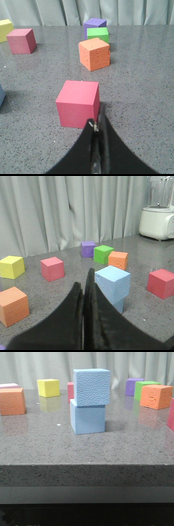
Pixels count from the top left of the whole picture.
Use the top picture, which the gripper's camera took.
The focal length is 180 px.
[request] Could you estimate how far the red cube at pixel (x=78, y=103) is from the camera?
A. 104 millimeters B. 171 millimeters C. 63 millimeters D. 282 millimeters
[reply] D
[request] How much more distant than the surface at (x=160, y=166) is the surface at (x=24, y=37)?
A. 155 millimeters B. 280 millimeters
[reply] B
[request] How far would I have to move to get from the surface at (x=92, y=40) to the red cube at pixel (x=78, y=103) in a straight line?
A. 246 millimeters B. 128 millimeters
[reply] A
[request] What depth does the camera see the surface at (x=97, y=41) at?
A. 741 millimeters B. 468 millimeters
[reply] B
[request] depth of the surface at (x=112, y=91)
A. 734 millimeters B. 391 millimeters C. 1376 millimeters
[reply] B
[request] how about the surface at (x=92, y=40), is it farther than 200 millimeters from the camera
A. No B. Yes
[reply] B
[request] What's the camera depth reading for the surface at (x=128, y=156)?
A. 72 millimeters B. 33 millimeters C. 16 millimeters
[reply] A
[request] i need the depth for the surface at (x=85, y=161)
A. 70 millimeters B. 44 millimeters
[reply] A
